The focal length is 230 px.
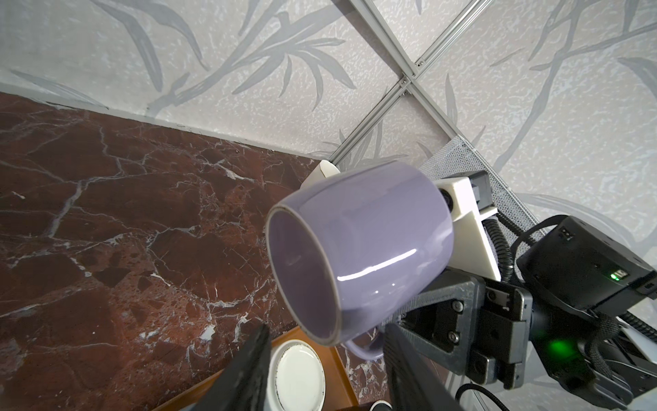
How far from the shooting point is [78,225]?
279 millimetres

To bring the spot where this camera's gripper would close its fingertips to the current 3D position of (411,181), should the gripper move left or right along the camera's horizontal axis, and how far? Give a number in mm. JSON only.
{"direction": "right", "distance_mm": 49}

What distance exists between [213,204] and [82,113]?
0.225 metres

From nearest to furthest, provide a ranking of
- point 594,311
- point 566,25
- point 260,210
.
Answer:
1. point 594,311
2. point 260,210
3. point 566,25

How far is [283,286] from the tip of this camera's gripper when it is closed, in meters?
0.050

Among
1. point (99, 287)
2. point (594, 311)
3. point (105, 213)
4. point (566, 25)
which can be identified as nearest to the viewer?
point (594, 311)

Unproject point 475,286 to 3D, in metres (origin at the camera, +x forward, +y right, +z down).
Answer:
(0.170, 0.110, 0.057)

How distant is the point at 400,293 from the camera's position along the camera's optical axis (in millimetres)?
114

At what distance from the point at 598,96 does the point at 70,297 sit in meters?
0.979

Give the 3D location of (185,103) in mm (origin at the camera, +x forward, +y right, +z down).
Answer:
(477, -295, -196)

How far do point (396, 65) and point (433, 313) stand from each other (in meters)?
0.719

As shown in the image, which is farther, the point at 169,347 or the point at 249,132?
the point at 249,132

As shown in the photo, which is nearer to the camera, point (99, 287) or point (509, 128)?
point (99, 287)

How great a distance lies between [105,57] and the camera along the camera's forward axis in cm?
36.1

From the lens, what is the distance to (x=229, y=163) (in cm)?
51.2

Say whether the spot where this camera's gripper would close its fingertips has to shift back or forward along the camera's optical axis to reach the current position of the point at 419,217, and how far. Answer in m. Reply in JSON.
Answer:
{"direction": "forward", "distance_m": 0.028}

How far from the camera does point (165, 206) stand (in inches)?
14.32

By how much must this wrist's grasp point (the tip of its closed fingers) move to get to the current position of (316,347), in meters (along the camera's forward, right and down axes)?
(0.302, -0.018, 0.179)

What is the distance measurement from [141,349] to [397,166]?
1.065 feet

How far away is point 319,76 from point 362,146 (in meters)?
0.332

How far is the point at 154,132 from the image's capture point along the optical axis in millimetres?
424

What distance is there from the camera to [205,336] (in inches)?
11.93

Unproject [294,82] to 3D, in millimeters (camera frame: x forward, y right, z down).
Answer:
(573, -81, -284)

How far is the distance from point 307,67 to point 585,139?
2.191 ft

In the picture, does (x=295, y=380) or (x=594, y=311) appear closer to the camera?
(x=594, y=311)

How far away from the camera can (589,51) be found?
0.526 metres

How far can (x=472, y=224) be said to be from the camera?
185 mm
